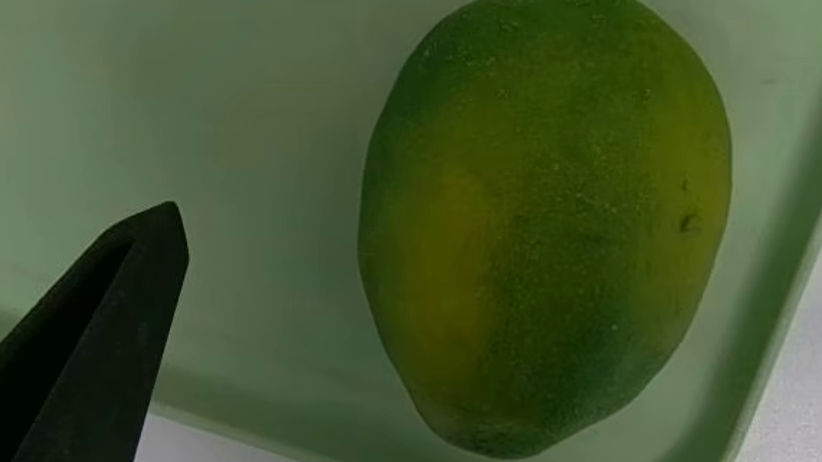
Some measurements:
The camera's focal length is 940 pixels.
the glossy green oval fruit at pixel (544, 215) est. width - 2.6 inches
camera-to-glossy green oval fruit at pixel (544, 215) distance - 5.5 inches
